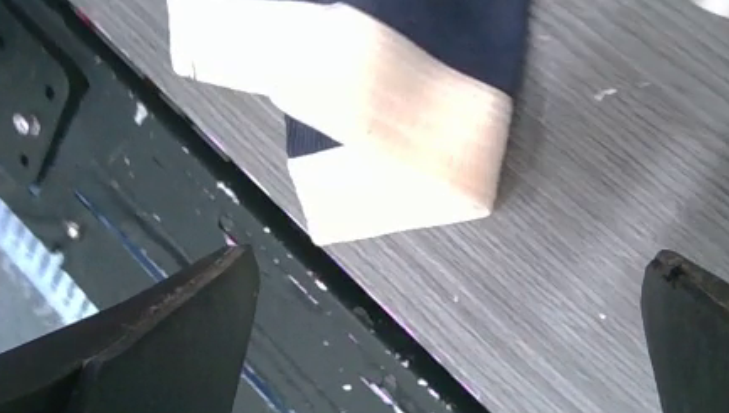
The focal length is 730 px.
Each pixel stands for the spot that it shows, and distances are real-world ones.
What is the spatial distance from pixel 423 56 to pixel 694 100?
0.266 ft

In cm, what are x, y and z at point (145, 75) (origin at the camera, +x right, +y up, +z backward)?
(-9.7, 5.9, -33.9)

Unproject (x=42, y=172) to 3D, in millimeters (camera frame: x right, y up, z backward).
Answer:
(-151, 17, -367)

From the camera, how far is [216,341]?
13.4 cm

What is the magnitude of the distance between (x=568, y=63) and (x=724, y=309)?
0.438 ft

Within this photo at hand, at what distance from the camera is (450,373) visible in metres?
0.269

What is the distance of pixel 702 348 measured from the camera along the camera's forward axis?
10.9 centimetres

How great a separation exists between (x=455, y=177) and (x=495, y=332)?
61mm

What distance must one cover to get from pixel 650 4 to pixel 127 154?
0.235 metres

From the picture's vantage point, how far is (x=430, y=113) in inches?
8.72

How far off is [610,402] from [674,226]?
0.064 meters

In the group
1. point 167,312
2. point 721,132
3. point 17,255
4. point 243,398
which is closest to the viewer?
point 167,312

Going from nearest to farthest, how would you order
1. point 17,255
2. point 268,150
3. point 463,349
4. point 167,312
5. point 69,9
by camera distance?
point 167,312
point 463,349
point 268,150
point 69,9
point 17,255

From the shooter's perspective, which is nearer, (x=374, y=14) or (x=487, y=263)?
(x=374, y=14)

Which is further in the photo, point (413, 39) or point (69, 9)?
point (69, 9)

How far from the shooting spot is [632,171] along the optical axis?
0.216m

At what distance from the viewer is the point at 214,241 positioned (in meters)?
0.320

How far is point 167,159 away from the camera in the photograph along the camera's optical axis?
1.070 feet

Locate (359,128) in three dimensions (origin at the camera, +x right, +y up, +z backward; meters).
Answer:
(-0.001, 0.023, -0.215)

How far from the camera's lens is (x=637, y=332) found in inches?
8.87

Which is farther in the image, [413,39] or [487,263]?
[487,263]

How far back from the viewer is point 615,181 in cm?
22.0

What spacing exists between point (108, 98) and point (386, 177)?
15.8 centimetres
